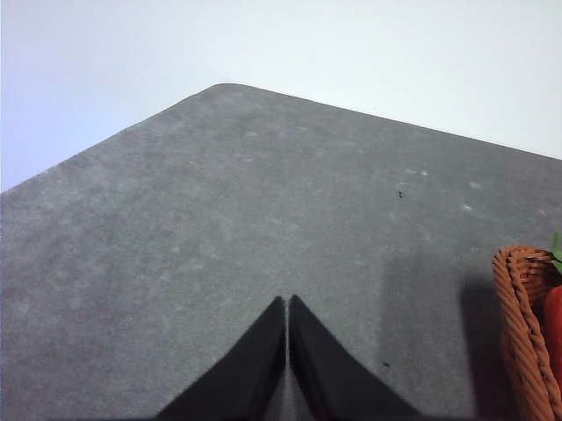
Input: How far off is point (21, 167) from point (59, 239), in millimetres? Digits only.
Output: 748
Input: Camera distance of point (433, 341), in millimetres? Digits only.
Output: 293
Input: So which is further, point (471, 40) or point (21, 167)?
Output: point (21, 167)
Input: Next, the distance between point (471, 40) and point (300, 387). Measure in millimetres. Digits only.
Output: 692
Input: the depth at point (421, 383), in millimetres? Digits only.
Output: 261
